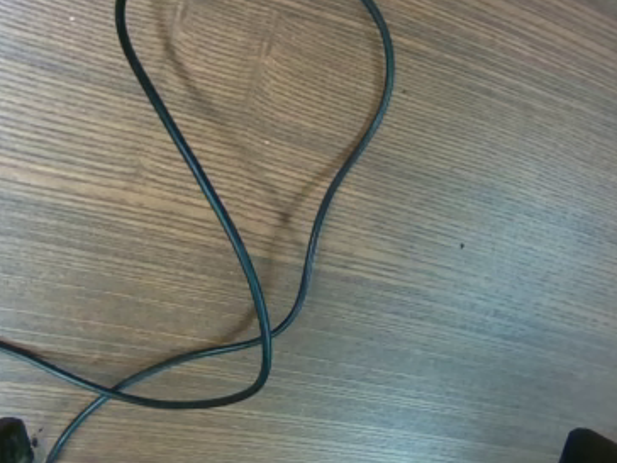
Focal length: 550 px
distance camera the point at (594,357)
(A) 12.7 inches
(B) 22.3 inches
(A)
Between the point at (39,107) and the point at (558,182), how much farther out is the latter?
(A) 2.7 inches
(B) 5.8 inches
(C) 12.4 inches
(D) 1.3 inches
(A)
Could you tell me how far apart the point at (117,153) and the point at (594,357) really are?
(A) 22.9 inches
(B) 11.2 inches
(B)
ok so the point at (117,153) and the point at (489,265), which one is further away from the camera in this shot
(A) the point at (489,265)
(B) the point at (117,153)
(A)
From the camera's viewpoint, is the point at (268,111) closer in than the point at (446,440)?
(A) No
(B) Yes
(B)
